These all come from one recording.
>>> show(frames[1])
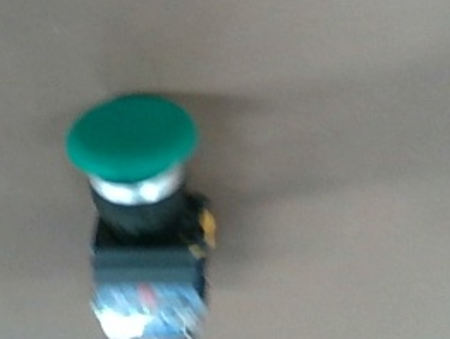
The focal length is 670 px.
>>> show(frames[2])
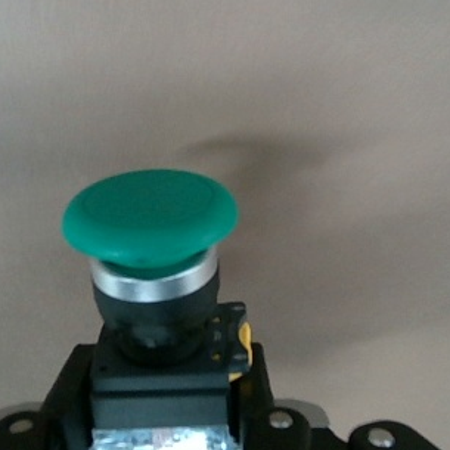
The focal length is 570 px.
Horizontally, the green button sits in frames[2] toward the left.
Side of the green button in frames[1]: left.
